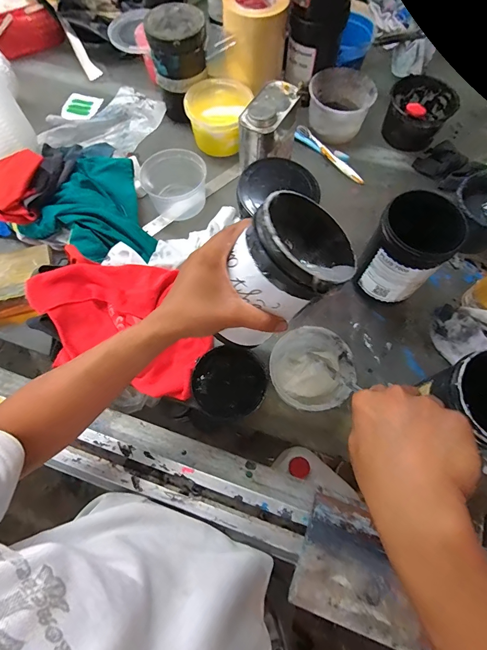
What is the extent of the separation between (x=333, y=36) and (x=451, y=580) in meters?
0.806

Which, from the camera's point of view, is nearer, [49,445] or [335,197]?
[49,445]

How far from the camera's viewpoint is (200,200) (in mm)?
654

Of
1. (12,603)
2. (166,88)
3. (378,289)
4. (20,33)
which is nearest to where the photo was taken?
(12,603)

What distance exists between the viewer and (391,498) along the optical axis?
0.220 metres

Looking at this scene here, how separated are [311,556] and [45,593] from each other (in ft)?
1.029

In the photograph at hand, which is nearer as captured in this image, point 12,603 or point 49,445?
point 12,603

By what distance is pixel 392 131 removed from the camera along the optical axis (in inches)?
27.27

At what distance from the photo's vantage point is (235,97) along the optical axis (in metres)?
0.678

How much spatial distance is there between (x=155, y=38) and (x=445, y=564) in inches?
31.50

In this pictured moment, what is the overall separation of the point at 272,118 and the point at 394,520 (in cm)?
50.9

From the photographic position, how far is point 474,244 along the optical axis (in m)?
0.586

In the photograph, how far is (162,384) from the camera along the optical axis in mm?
519

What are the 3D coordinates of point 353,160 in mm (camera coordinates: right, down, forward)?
(219, -327, 689)

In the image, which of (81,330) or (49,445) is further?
(81,330)

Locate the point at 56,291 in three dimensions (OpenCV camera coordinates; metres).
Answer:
(-0.274, -0.049, 0.506)

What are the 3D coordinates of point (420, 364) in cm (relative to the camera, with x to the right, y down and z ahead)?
(27.5, 6.1, 53.7)

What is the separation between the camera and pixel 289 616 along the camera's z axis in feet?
2.428

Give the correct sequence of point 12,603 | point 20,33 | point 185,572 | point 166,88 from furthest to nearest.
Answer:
point 20,33 > point 166,88 > point 185,572 > point 12,603

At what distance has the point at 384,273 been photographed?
0.506 m

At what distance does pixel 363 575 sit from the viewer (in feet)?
1.324

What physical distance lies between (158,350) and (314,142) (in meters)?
0.588

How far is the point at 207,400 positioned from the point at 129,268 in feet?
0.800
